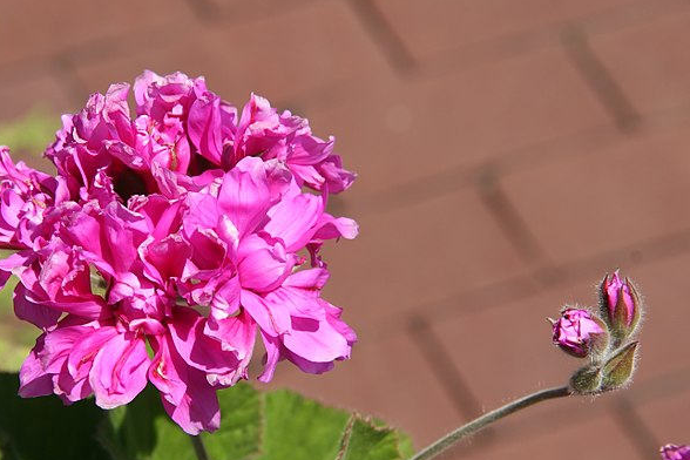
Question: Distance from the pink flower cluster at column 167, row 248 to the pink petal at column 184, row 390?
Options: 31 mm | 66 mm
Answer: 31 mm

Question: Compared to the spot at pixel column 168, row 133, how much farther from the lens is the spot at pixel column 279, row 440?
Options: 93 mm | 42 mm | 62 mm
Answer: 93 mm

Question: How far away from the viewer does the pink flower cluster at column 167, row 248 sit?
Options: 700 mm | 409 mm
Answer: 409 mm

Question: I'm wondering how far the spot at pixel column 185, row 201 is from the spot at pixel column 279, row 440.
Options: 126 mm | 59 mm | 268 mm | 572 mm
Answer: 126 mm

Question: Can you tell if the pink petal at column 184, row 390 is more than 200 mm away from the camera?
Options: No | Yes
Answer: Yes

